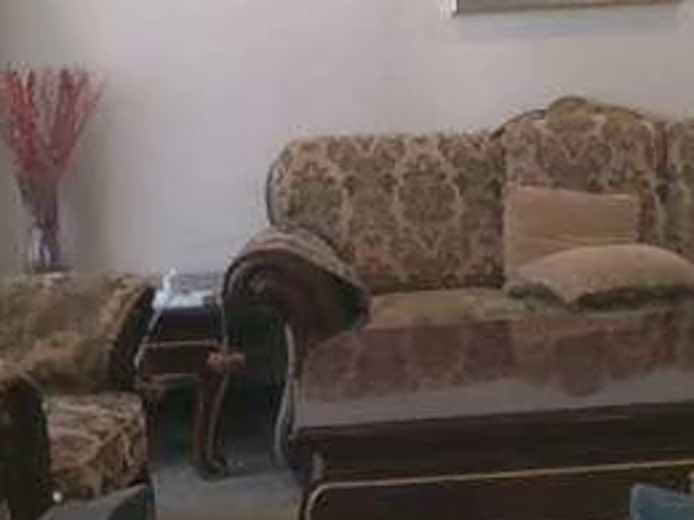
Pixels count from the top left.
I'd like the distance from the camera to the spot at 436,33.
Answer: It's roughly 3740 millimetres from the lens.
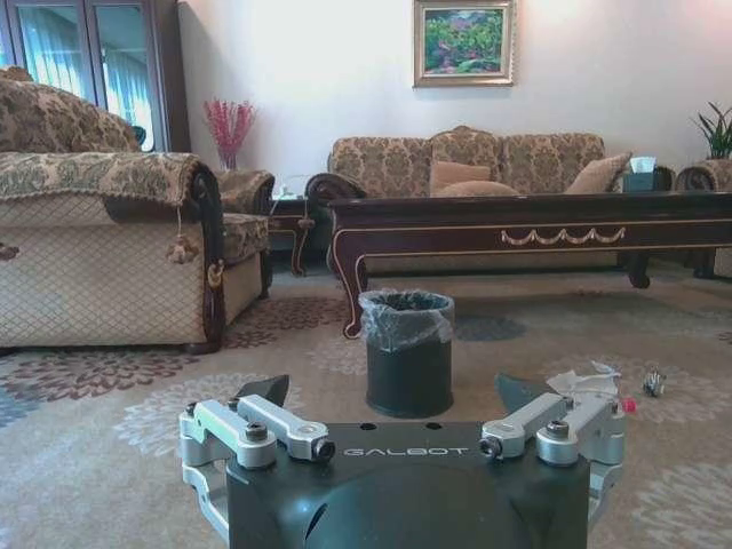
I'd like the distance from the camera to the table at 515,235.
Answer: It's roughly 1649 millimetres from the lens.
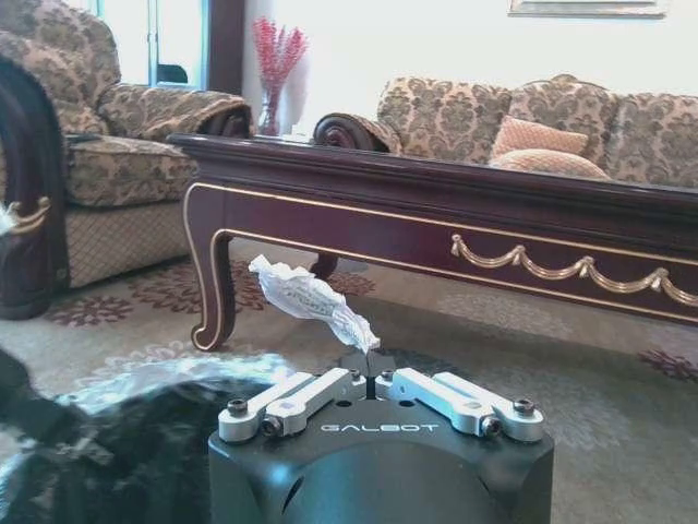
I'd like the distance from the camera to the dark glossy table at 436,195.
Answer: It's roughly 782 millimetres from the lens.
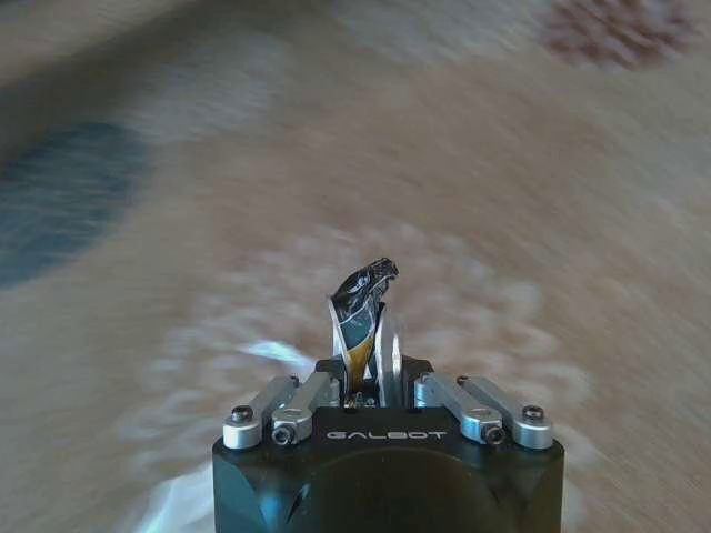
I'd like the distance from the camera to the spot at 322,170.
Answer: It's roughly 558 millimetres from the lens.
